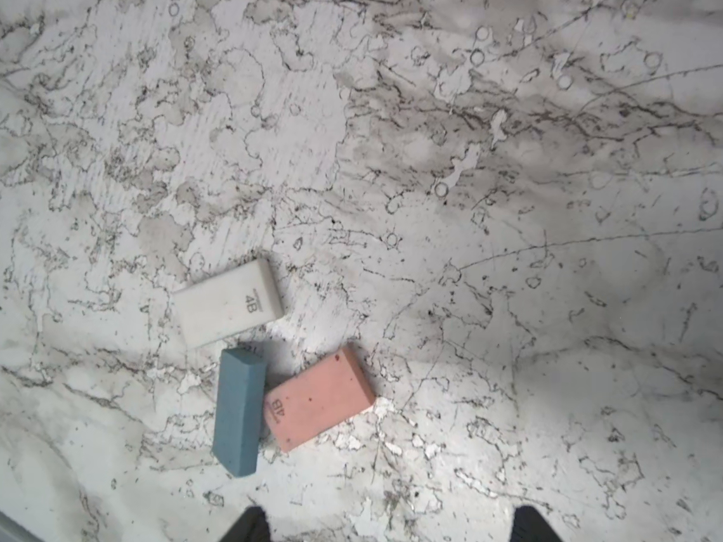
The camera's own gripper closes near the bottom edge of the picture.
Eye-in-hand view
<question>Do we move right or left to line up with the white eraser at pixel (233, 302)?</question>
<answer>Left</answer>
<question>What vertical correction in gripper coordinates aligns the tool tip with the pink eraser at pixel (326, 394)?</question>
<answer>24 mm down</answer>
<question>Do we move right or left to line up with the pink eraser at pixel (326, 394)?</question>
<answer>Left</answer>
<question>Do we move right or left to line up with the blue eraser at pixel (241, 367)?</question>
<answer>Left</answer>
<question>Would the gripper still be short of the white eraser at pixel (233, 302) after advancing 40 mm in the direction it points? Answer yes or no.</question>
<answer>Yes</answer>
